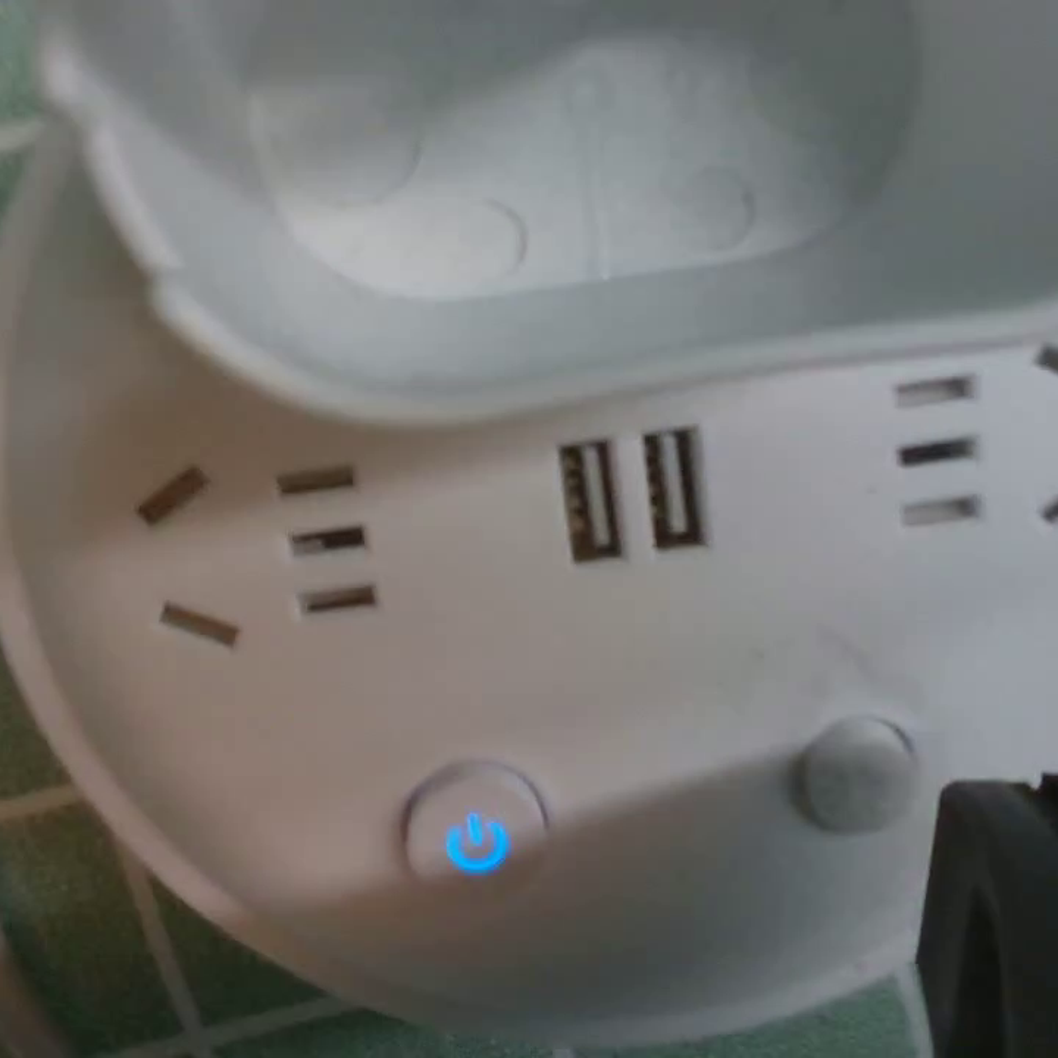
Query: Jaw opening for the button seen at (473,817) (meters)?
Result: 0.015 meters
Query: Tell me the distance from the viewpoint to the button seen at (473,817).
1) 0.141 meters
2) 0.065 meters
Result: 1
